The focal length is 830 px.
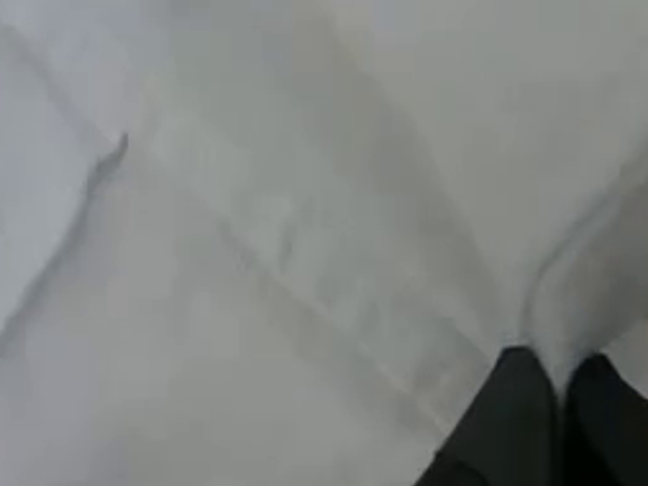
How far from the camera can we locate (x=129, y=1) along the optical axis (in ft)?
0.647

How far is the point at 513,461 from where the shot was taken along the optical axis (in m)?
0.072

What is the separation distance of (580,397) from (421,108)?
113mm

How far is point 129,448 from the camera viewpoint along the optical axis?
19.5 cm

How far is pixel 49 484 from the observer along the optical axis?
0.199 metres

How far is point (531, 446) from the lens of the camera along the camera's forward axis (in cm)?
7.5

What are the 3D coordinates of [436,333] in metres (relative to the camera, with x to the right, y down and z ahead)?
(0.025, 0.020, 0.178)

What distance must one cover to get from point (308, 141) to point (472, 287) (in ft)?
0.160

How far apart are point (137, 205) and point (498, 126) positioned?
0.269 feet

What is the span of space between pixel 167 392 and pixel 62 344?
0.085ft

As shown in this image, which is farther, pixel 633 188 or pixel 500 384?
pixel 633 188

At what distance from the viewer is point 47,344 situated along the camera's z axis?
200mm

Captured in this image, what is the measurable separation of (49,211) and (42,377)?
0.037 metres

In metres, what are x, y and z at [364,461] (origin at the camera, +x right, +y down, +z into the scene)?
(0.009, 0.048, 0.181)

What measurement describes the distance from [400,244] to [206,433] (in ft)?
0.196

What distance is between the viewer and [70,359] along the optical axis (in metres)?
0.199

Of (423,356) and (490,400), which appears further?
(423,356)

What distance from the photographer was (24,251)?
201mm

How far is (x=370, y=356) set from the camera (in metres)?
0.182

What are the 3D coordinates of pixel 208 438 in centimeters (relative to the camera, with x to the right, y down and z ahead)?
(-2.4, 4.3, 19.1)
